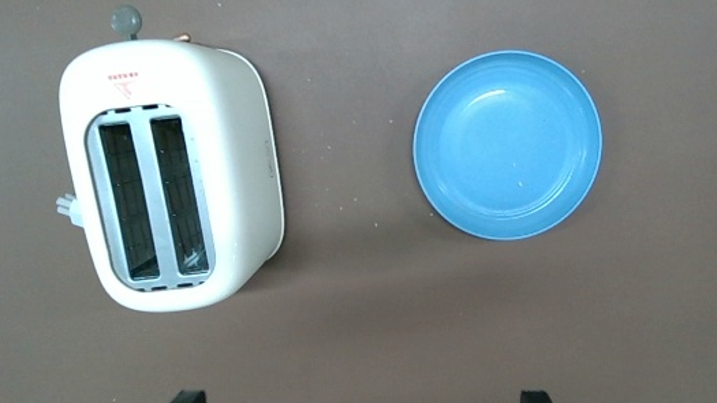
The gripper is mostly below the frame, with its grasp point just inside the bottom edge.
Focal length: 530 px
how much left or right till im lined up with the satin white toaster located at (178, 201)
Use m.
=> Roughly 0.178 m to the left for the satin white toaster located at (178, 201).
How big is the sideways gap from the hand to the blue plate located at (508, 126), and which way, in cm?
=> I'd say 12.7 cm to the right.
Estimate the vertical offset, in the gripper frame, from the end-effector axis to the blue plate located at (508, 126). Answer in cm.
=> The gripper's vertical error to the blue plate located at (508, 126), expressed in its own frame, is 10.6 cm up.
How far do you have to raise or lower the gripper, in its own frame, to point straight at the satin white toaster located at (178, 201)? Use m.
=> The up/down move of the end effector in its own frame that lines it up with the satin white toaster located at (178, 201) is 0.037 m up.
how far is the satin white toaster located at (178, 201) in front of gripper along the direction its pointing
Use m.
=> 0.288 m or so.
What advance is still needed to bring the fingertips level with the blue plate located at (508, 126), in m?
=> 0.413 m more.
